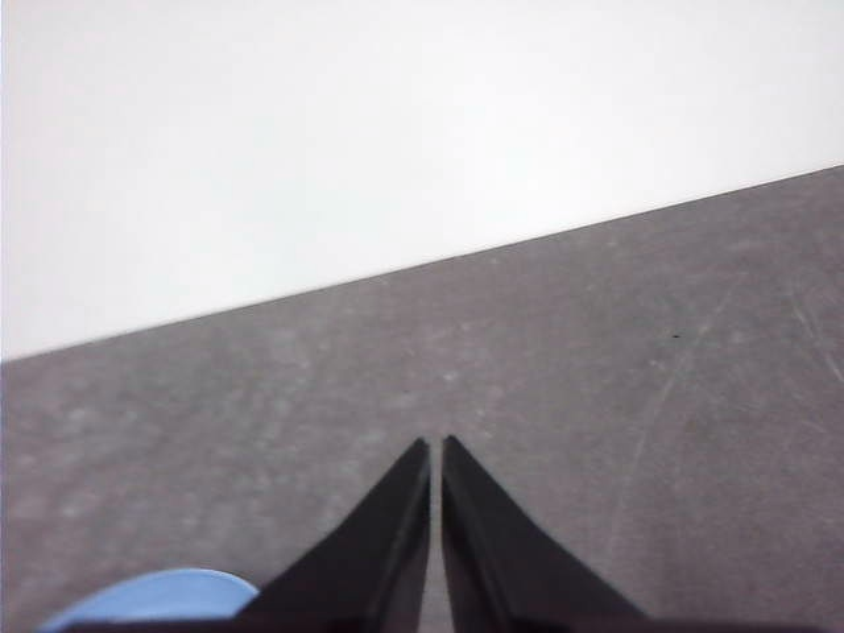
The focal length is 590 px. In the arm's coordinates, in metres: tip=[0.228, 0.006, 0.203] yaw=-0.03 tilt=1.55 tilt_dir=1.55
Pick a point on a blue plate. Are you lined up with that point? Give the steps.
Blue plate: pixel (152, 600)
Going straight down, the gripper lands: below the picture
Offset right in the picture ≈ -0.217 m
Offset up in the picture ≈ 0.157 m
Picture right, in the arm's axes = (cos(yaw), sin(yaw)) = (cos(-0.03), sin(-0.03)) = (1.000, -0.030)
Picture up, in the arm's axes = (-sin(yaw), cos(yaw)) = (0.030, 1.000)
Move = offset right * picture right + offset up * picture up = -0.217 * (1.000, -0.030) + 0.157 * (0.030, 1.000) = (-0.212, 0.164) m
New position = tip + move = (0.228, 0.006) + (-0.212, 0.164) = (0.016, 0.170) m
Length of the move = sqrt((-0.212)^2 + 0.164^2) = 0.268 m
Lined up (within 0.02 m)? 0.268 >= 0.02, so no
